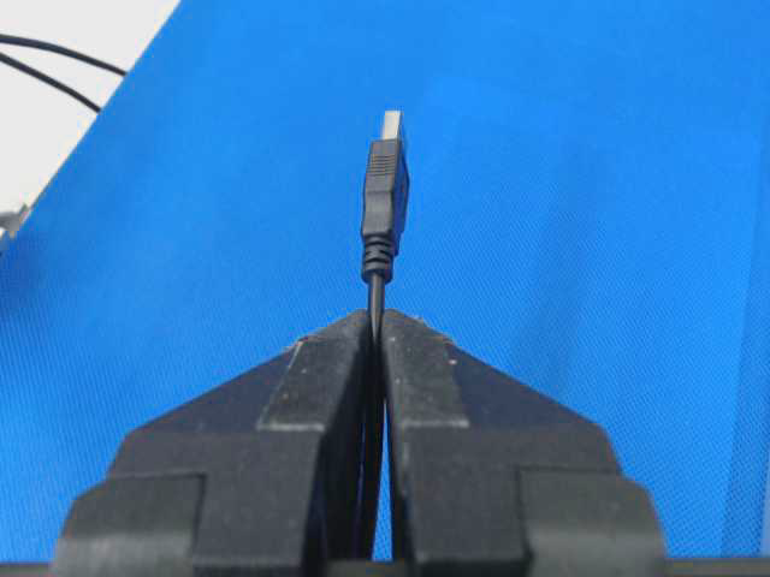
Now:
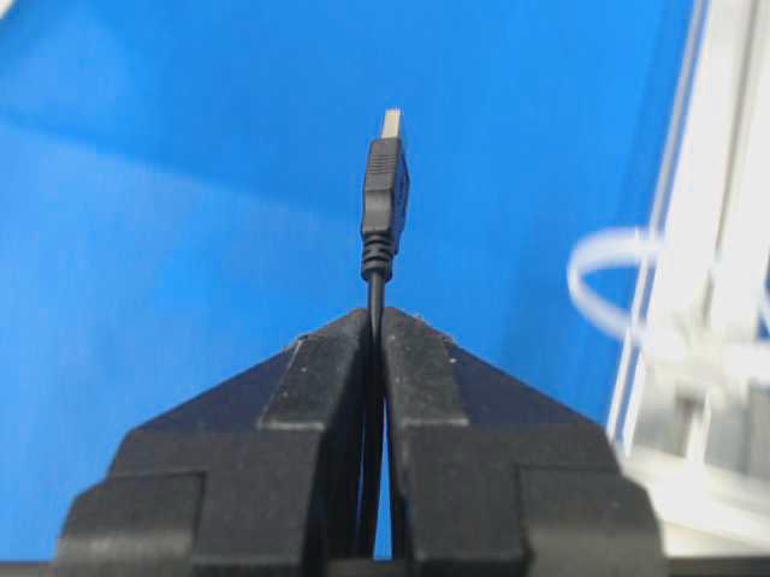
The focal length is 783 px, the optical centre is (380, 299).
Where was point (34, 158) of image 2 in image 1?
out of view
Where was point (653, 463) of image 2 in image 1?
out of view
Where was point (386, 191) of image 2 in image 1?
moved
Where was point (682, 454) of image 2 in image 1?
out of view
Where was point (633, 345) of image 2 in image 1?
out of view
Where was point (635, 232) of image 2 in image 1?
out of view
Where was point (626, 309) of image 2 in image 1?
out of view
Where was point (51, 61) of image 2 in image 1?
out of view
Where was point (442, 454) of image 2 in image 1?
on the gripper
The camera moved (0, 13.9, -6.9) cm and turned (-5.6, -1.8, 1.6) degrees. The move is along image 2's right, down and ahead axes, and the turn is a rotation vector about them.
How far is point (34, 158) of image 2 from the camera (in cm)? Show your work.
Same point in image 1: out of view, so can't triangulate
Depth ≈ 27.7 cm
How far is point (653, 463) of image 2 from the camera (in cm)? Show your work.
Same point in image 1: out of view, so can't triangulate
Depth ≈ 19.6 cm
